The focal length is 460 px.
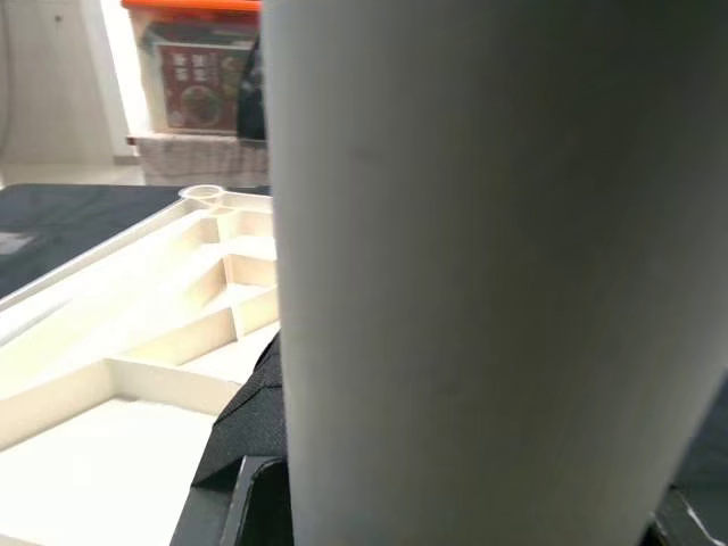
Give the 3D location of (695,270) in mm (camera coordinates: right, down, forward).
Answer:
(33, 1, 45)

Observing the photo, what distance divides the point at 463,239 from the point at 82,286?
37.7cm

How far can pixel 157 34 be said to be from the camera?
0.92 metres

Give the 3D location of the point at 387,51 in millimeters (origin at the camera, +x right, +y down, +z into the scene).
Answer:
(2, -19, 41)

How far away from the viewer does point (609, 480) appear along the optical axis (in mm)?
56

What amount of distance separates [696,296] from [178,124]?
1.09 m

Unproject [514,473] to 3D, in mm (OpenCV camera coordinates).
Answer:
(18, 25, 54)

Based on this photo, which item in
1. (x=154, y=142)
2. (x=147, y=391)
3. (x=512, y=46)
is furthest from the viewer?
(x=154, y=142)

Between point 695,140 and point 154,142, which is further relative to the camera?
point 154,142

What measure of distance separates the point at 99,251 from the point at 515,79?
0.41 meters

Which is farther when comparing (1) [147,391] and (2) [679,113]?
(1) [147,391]

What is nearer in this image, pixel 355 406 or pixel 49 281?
pixel 355 406

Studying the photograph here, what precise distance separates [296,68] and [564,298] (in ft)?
0.11

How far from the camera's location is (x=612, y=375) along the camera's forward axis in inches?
1.90

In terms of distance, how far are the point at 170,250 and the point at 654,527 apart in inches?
16.44

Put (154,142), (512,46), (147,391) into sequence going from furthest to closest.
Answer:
(154,142), (147,391), (512,46)

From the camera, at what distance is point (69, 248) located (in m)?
0.45

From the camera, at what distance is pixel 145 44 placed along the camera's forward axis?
3.049 feet

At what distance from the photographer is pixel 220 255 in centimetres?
41.7

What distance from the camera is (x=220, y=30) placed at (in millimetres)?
906

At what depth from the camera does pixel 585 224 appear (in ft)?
0.14

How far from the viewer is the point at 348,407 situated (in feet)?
0.18

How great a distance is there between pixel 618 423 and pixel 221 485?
0.05 metres
